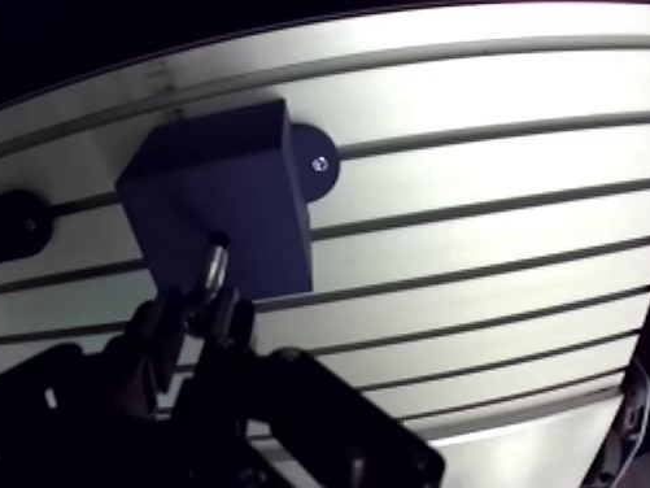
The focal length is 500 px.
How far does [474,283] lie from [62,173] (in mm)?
276

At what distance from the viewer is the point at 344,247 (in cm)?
30.9

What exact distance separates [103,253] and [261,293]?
0.432 ft

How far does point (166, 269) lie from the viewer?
223mm

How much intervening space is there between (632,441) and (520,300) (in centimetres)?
27.9

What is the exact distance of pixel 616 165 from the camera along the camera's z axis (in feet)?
0.932

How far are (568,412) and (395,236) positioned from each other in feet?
0.905

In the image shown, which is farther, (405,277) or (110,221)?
(405,277)

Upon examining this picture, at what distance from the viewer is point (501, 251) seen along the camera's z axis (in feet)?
1.038

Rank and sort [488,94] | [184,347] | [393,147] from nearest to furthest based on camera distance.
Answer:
[488,94], [393,147], [184,347]

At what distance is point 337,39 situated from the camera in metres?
0.238

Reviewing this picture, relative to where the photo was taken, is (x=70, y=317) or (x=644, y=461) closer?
(x=70, y=317)

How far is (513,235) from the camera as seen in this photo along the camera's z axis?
0.310m

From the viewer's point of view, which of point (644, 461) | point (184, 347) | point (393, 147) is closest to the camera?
point (393, 147)

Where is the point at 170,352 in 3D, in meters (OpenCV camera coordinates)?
(-0.049, 0.034, 0.150)

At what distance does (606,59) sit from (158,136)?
25.7cm

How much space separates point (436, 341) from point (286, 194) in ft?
0.673

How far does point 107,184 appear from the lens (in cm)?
27.3

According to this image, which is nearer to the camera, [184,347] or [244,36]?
[244,36]

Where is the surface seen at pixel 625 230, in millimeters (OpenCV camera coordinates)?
(219, -11, 313)

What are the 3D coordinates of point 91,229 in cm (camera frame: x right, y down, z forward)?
(-14.7, -1.0, 28.9)

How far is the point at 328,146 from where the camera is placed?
26.2 centimetres

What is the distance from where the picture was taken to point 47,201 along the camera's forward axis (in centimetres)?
27.6
